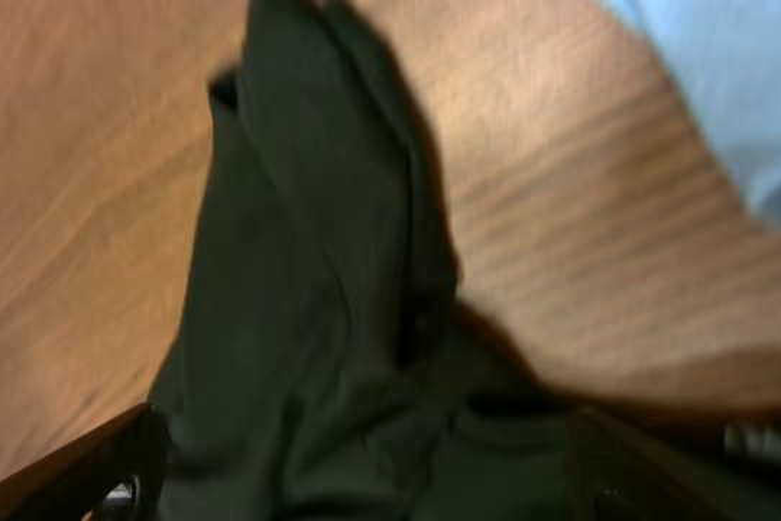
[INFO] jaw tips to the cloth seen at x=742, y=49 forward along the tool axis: 8.9 centimeters
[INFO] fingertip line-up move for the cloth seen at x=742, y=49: 11.8 centimeters right / 7.0 centimeters up
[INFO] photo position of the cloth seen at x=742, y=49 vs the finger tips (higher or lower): higher
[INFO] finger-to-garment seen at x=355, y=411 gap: 16.0 centimeters
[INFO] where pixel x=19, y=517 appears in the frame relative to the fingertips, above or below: below
